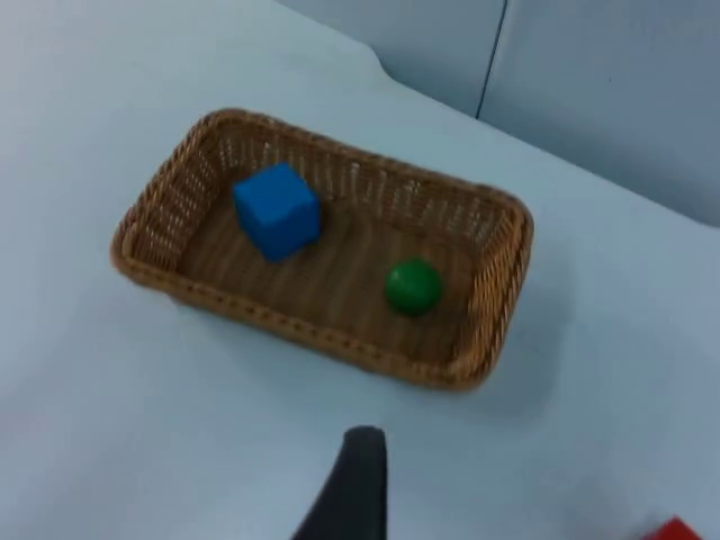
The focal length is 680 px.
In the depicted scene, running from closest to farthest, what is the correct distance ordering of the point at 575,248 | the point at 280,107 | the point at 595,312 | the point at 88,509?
the point at 88,509 → the point at 595,312 → the point at 575,248 → the point at 280,107

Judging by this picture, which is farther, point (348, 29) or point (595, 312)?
point (348, 29)

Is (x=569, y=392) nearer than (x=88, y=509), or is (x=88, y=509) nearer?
(x=88, y=509)

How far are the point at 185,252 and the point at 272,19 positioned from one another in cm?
34.3

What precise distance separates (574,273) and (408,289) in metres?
0.17

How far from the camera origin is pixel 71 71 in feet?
2.37

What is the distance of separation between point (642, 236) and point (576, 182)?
8.1cm

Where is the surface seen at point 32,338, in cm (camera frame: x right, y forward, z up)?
(-25.8, 54.8, -3.8)

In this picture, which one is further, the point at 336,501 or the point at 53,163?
the point at 53,163

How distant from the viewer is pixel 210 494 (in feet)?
1.59

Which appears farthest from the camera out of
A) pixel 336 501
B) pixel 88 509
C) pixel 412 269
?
pixel 412 269

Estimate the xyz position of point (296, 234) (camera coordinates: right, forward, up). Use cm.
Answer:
(-5.2, 56.7, 4.6)

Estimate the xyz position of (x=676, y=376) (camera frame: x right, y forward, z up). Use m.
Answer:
(0.252, 0.549, -0.069)

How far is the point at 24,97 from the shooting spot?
0.70 meters

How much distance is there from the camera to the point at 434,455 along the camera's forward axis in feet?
1.66

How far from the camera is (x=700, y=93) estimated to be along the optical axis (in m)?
0.59

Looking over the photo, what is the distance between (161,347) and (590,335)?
0.35 m

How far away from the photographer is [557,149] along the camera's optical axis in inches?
28.22

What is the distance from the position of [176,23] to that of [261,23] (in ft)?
0.31

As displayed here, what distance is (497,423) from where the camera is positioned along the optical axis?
1.708 feet

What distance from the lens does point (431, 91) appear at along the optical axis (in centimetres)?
75.6

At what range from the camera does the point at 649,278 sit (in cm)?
60.1

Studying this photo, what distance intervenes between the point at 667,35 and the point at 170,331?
1.542 feet
